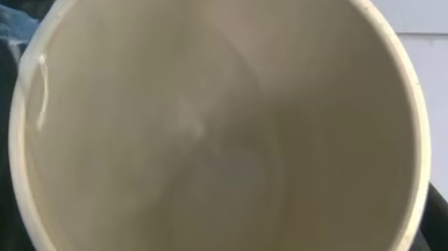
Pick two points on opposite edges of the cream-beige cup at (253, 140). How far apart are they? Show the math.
Actual size ≈ 7.1 cm
Opposite edges: (17, 195), (423, 102)
Apparent size = √((423 - 17)² + (195 - 102)²) = 417 px
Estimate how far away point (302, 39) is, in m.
0.10
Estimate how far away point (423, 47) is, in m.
0.25
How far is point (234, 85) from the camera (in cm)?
11.6
